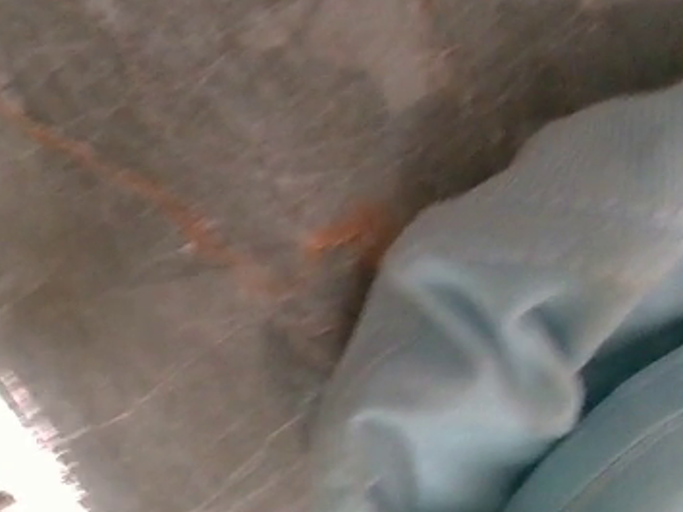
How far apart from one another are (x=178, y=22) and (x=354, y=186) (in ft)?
0.106

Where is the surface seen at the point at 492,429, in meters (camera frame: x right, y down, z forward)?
(0.020, 0.023, 0.103)

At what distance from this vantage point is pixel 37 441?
11.3cm

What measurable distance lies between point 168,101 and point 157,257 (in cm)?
2.2

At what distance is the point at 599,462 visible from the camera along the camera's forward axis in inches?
4.34

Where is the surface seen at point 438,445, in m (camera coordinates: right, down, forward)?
(0.013, 0.026, 0.104)

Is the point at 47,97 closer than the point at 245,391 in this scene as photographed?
Yes

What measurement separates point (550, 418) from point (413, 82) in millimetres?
48

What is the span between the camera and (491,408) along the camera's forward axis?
0.325ft

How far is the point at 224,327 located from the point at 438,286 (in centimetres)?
3.4

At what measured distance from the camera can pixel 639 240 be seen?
8.8cm

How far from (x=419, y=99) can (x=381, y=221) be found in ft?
0.059

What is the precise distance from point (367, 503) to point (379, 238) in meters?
0.037

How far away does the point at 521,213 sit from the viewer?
9.3 cm

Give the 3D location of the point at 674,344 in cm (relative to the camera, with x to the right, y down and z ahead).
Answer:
(5.2, 1.4, 12.3)

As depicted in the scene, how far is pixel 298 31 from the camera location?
0.316ft

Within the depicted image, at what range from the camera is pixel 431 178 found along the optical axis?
11.0 centimetres

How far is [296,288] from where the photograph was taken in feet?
0.368

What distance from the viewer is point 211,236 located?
10.5 centimetres

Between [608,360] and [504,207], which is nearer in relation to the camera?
[504,207]

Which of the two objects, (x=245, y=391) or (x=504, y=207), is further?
(x=245, y=391)
